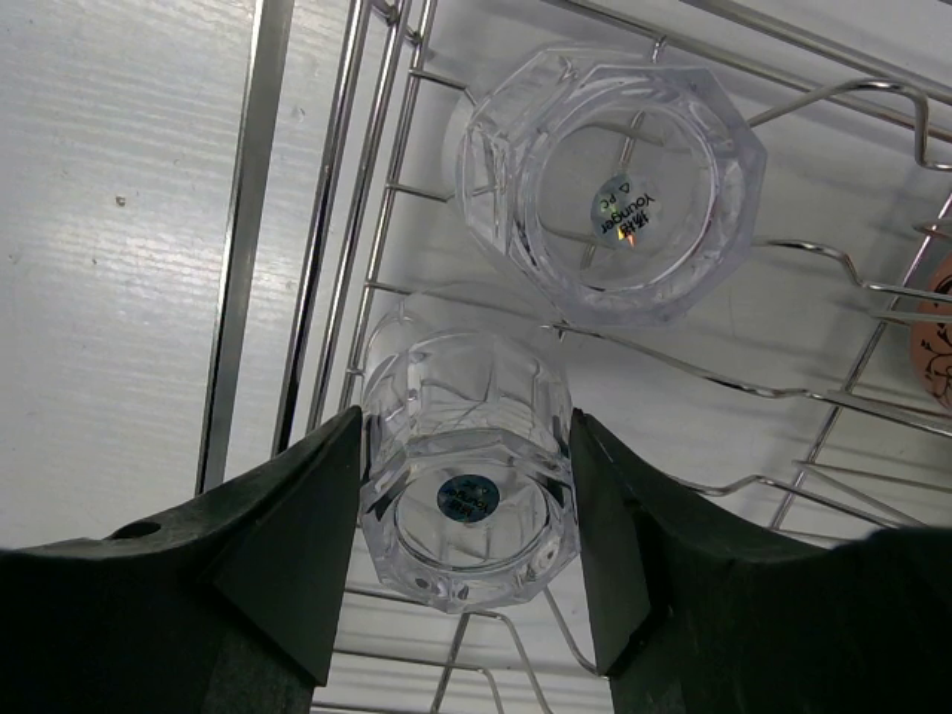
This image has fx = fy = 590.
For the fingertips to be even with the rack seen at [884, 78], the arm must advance 11.3 cm.
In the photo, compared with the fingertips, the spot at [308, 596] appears lower.
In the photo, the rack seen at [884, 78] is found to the right of the gripper.
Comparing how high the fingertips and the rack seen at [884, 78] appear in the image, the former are lower.
